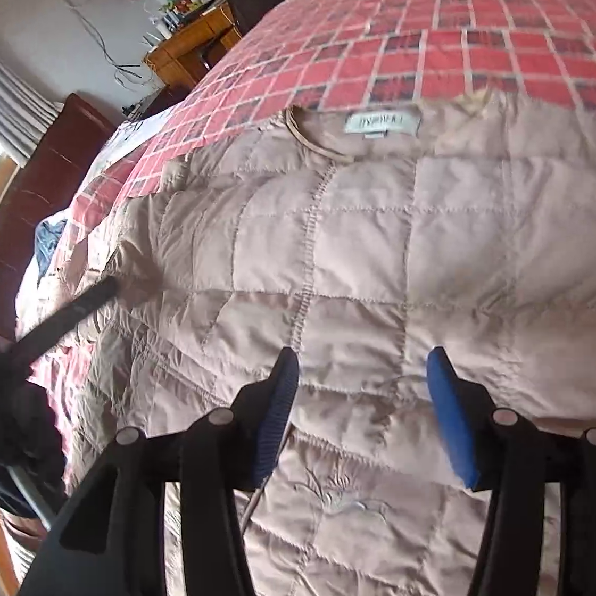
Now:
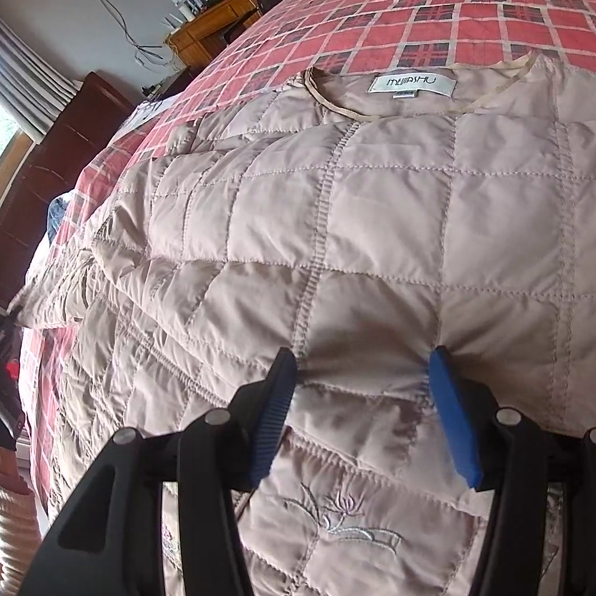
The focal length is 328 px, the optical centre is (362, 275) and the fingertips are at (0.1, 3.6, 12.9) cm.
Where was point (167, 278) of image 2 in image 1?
[181, 306]
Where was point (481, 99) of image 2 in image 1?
[442, 137]
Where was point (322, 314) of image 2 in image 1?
[312, 330]
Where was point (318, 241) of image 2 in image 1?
[307, 273]
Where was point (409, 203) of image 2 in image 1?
[378, 240]
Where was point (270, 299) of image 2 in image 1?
[270, 321]
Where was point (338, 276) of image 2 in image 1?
[324, 300]
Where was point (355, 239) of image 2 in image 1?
[337, 270]
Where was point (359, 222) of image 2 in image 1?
[339, 257]
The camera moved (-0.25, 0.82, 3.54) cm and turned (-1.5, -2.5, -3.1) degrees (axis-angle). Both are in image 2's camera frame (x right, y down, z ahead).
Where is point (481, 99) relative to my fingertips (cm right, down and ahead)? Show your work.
Match in image 1: (442, 137)
Lens distortion: too large to triangulate
Depth ≈ 17.1 cm
Right of the camera ≈ 7.3 cm
Down from the camera ≈ -10.8 cm
Offset = (right, down, depth) − fingertips = (7.3, -10.8, 17.1) − (0.1, 3.6, 12.9) = (7.2, -14.4, 4.2) cm
Would the fingertips close on that exact spot? no
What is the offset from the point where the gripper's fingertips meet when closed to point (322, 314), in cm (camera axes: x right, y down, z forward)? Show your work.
Match in image 1: (312, 330)
Lens distortion: small
Corrected for the turn = (312, 330) rotated by (1.5, 2.5, 3.1) degrees = (324, 319)
Disparity in y = 319 − 314 = 5 px, too small to triangulate
Depth ≈ 13.9 cm
Right of the camera = (x − centre x) × depth ÷ focal length = (322 − 362) × 13.9 ÷ 328 = -1.7 cm
Down from the camera = (y − centre y) × depth ÷ focal length = (314 − 275) × 13.9 ÷ 328 = 1.7 cm
Offset = (right, down, depth) − fingertips = (-1.7, 1.7, 13.9) − (0.1, 3.6, 12.9) = (-1.8, -1.9, 1.0) cm
Would the fingertips close on that exact spot? maybe
